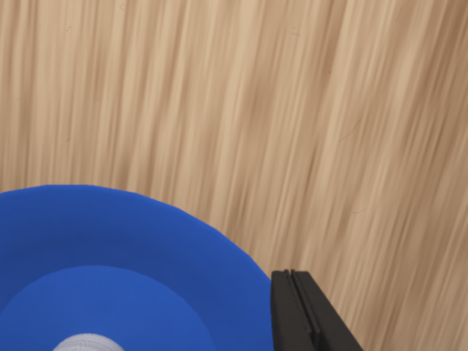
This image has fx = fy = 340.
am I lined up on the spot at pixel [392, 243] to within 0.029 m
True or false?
false

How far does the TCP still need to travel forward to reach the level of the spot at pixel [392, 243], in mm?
About 68 mm.

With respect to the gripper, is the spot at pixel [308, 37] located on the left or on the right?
Easy: right.

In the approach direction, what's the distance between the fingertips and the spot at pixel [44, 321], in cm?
Something like 7.1 cm.

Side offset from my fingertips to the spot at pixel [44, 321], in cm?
About 12.2 cm to the left, I think.

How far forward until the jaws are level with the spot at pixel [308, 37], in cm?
7.2 cm.

